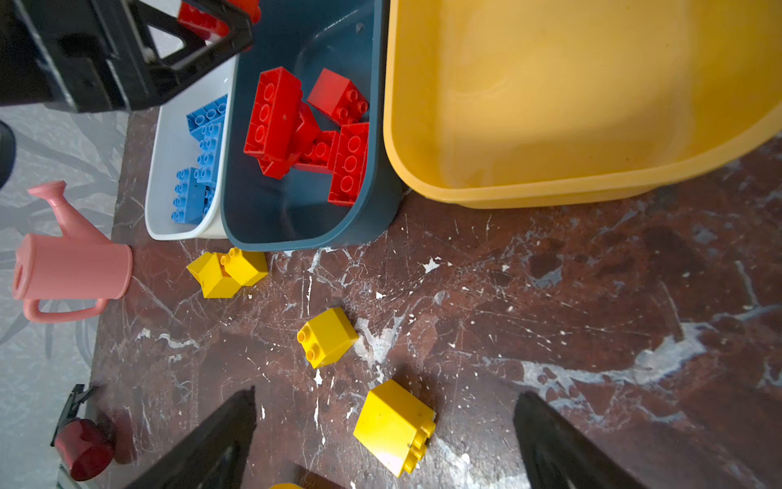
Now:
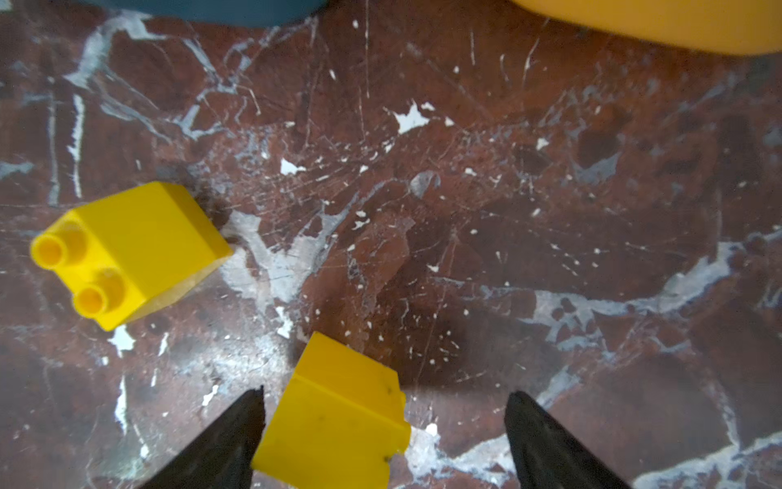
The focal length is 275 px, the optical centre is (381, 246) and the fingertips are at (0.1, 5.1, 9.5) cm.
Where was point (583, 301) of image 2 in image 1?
[561, 370]
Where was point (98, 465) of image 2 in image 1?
[307, 444]
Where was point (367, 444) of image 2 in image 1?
[399, 435]
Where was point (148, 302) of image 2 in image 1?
[326, 357]
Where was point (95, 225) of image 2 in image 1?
[312, 325]
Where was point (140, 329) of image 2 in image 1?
[324, 374]
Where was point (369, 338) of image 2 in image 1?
[421, 387]
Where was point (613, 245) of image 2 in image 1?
[575, 328]
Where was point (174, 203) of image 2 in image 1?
[336, 314]
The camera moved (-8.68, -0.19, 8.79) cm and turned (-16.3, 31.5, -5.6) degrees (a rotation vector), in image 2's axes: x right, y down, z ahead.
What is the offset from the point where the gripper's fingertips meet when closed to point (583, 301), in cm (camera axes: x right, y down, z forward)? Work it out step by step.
Match in image 1: (561, 370)
Lens distortion: small
Without the rotation = (561, 370) rotated by (16.3, -31.5, 5.6) degrees = (377, 278)
Shift in x = 377 - 583 = -206 px
Pixels from centre = 377 - 381 = -4 px
Depth = (focal length * move right - pixels from centre * move ahead) / shift = (275 * (-8.68) - (-4) * 8.79) / (-206) = (-2387 - (-35.16)) / (-206) = -2351.84 / (-206) = 11.4 cm
Right of the camera: about 8.4 cm
Down from the camera: about 2.1 cm
From the fingertips = (right, down, depth) - fingertips = (8.4, 2.1, 11.4) - (0.1, 5.1, 9.5) = (8.3, -3.0, 1.9) cm
Would the fingertips close on that exact spot? no
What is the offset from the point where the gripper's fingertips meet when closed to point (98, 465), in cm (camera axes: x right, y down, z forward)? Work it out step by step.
Match in image 1: (307, 444)
Lens distortion: small, but non-square pixels can throw off triangulation
Depth: about 11.7 cm
Right of the camera: about -12.1 cm
Down from the camera: about 8.7 cm
From the fingertips = (right, down, depth) - fingertips = (-12.1, 8.7, 11.7) - (0.1, 5.1, 9.5) = (-12.2, 3.6, 2.2) cm
Would the fingertips close on that exact spot? no
